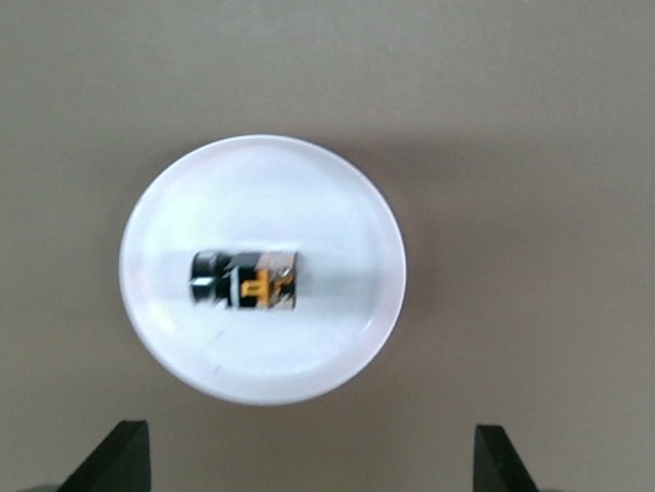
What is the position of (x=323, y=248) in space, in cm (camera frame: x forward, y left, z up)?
(37.6, 0.2, -0.2)

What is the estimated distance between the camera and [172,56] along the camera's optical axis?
0.344 metres

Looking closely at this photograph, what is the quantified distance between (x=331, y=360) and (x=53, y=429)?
21.1 centimetres

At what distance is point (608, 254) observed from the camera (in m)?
0.380

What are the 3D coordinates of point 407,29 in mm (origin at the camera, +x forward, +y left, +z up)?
(339, -50, 134)

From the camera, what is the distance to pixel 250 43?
0.342 meters

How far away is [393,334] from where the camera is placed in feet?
1.299

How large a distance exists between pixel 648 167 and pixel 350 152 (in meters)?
0.203

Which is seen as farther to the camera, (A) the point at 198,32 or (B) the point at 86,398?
(B) the point at 86,398

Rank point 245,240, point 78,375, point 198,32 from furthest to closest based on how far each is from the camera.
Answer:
point 78,375 → point 245,240 → point 198,32

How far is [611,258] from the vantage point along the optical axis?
1.248ft

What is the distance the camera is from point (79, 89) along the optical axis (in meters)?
0.350

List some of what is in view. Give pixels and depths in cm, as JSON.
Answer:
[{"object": "plate", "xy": [323, 190], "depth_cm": 36.5}]

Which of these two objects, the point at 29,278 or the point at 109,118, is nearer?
the point at 109,118

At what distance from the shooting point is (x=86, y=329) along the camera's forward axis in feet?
1.292

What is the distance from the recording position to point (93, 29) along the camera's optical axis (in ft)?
1.113

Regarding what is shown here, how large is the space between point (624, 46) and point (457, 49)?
0.354 feet

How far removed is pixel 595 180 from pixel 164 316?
0.307m
